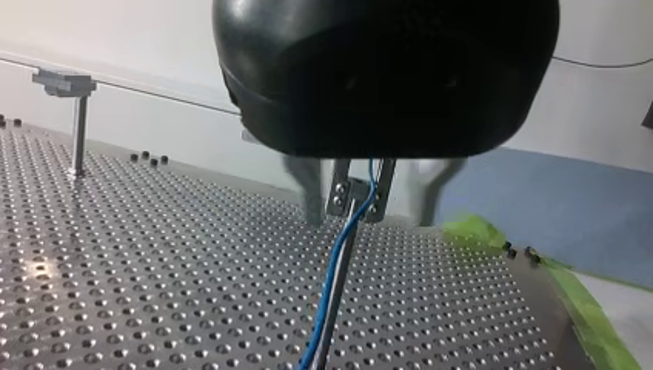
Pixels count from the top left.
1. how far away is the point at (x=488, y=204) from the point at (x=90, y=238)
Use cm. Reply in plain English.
Measured point to point, the point at (x=90, y=238) and the point at (x=488, y=204) are 65.5 cm apart.
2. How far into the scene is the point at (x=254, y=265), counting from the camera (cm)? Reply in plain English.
The z-distance from the camera to the point at (x=254, y=265) is 41.2 cm.
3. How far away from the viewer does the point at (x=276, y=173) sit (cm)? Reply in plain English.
The distance between the lens and the point at (x=276, y=173) is 115.1 cm.
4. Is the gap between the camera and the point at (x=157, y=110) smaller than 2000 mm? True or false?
true
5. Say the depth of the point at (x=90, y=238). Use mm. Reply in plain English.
The camera sees the point at (x=90, y=238) at a depth of 396 mm.
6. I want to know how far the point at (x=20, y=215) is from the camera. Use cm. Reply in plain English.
The camera sees the point at (x=20, y=215) at a depth of 41.2 cm.
